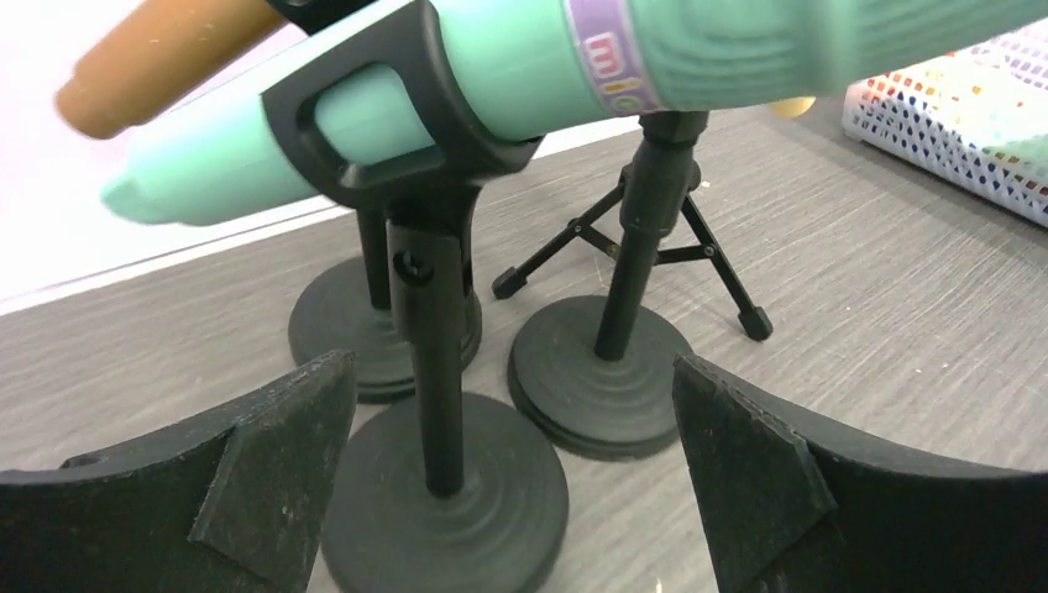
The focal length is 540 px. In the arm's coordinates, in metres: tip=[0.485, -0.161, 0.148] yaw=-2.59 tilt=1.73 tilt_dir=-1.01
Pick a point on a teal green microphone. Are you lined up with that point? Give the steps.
Teal green microphone: at (561, 62)
Spot straight below the gripper: (514, 363)
Gap right in the image ~ 0.005 m
Gap up in the image ~ -0.013 m (measured in the arm's xy plane; from this camera angle, the point appears above the landing spot)
Image right, in the arm's axes = (cos(yaw), sin(yaw)) = (cos(-2.59), sin(-2.59)) = (-0.852, -0.524)
Image up, in the arm's axes = (-sin(yaw), cos(yaw)) = (0.524, -0.852)
Move = gap right * image right + gap up * image up = 0.005 * (-0.852, -0.524) + (-0.013) * (0.524, -0.852) = (-0.011, 0.008) m
Goal = tip + move = (0.485, -0.161) + (-0.011, 0.008) = (0.474, -0.153) m
Distance to move = sqrt((-0.011)**2 + 0.008**2) = 0.014 m
Lined up (within 0.02 m)? 0.014 < 0.02, so yes
